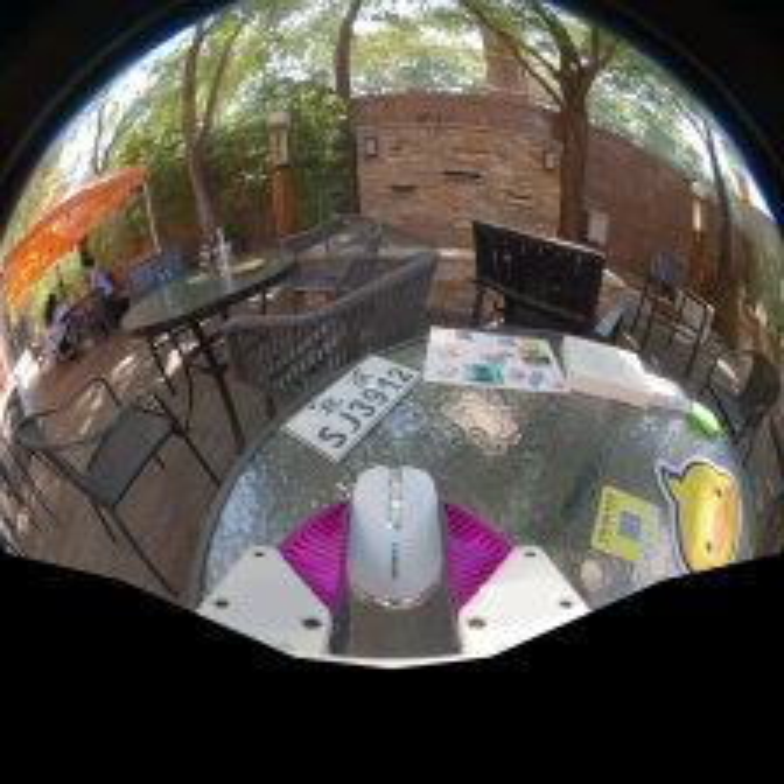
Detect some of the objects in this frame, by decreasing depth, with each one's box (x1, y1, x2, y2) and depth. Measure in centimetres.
- gray wicker chair: [280, 214, 382, 312], 198.6 cm
- black metal chair: [469, 220, 626, 343], 83.3 cm
- gray wicker chair: [224, 252, 441, 416], 65.4 cm
- sticker sheet: [424, 329, 570, 392], 45.0 cm
- white book: [564, 336, 651, 406], 37.5 cm
- round glass table: [189, 368, 756, 609], 28.7 cm

